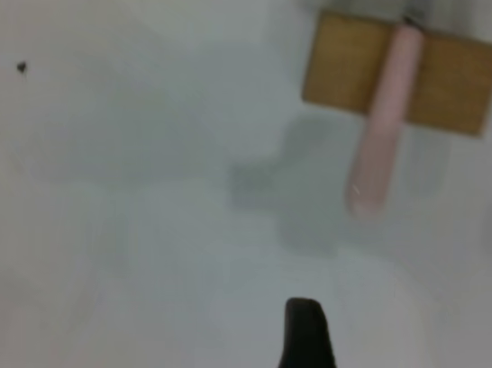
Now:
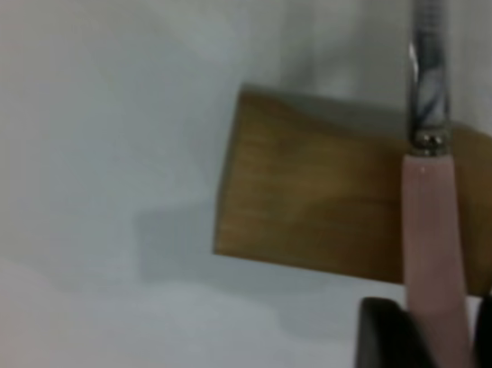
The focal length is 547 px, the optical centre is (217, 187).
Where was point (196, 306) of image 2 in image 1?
[257, 200]
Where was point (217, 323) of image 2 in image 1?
[272, 214]
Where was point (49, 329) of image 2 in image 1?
[153, 215]
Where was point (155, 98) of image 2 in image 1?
[235, 46]
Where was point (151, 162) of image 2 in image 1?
[231, 91]
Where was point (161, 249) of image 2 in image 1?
[234, 156]
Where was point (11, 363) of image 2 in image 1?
[124, 240]
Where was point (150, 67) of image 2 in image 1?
[234, 24]
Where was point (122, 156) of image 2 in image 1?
[211, 86]
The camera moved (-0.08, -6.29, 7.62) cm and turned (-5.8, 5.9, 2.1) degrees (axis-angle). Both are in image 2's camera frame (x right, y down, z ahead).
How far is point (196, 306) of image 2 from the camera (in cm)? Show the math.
In image 1: (257, 200)
Lens distortion: small
Without the rotation = (257, 200) rotated by (5.8, -5.9, -2.1) degrees = (200, 144)
Disparity in y = 144 − 306 = -162 px
Pixels from centre = 144 − 187 = -43 px
Depth = (focal length × move down − pixels from centre × move ahead) / disparity = (547 × (-6.29) − (-43) × 7.62) / (-162) = (-3440.63 − (-327.66)) / (-162) = -3112.97 / (-162) = 19.2 cm
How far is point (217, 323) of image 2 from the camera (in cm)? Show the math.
In image 1: (272, 214)
Lens distortion: small
Without the rotation = (272, 214) rotated by (5.8, -5.9, -2.1) degrees = (215, 158)
Disparity in y = 158 − 323 = -165 px
Pixels from centre = 158 − 187 = -29 px
Depth = (focal length × move down − pixels from centre × move ahead) / disparity = (547 × (-6.29) − (-29) × 7.62) / (-165) = (-3440.63 − (-220.98)) / (-165) = -3219.65 / (-165) = 19.5 cm
